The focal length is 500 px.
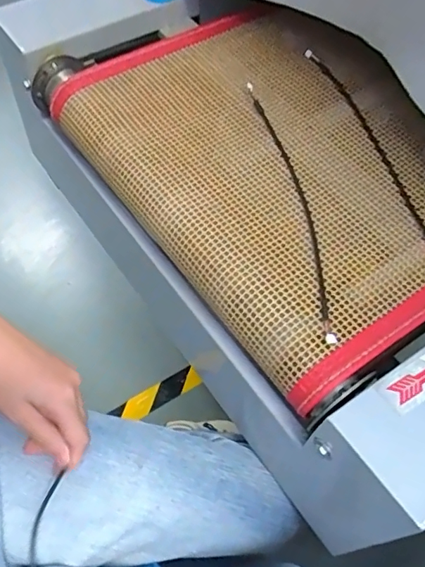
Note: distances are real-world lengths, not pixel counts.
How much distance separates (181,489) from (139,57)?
0.43 metres

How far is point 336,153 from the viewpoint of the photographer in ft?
1.59

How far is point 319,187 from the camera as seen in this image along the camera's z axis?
46.4 centimetres

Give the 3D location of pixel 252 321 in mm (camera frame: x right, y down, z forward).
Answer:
(31, 31, 388)

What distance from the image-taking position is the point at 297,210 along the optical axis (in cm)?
44.2

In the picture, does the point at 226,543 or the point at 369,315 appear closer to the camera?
the point at 369,315

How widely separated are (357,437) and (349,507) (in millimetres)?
84

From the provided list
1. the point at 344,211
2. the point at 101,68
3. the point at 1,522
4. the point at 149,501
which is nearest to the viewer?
the point at 1,522

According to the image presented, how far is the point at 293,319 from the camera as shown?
0.38 m

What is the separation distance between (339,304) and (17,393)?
24.6 cm

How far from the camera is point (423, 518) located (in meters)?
0.29

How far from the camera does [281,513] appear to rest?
1.520ft

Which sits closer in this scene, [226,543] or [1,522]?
[1,522]

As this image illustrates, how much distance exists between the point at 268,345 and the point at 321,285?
0.213ft

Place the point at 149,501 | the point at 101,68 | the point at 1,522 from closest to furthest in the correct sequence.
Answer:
the point at 1,522, the point at 149,501, the point at 101,68

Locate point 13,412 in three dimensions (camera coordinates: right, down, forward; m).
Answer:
(-0.140, 0.091, 0.339)

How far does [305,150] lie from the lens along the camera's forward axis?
0.49 metres

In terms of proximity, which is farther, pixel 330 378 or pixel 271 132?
pixel 271 132

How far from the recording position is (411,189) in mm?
475

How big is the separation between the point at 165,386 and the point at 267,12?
64.7 cm

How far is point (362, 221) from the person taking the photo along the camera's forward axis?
17.39 inches

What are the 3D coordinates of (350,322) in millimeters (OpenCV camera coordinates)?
(105, 31, 382)

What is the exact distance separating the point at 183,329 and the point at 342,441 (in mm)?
213
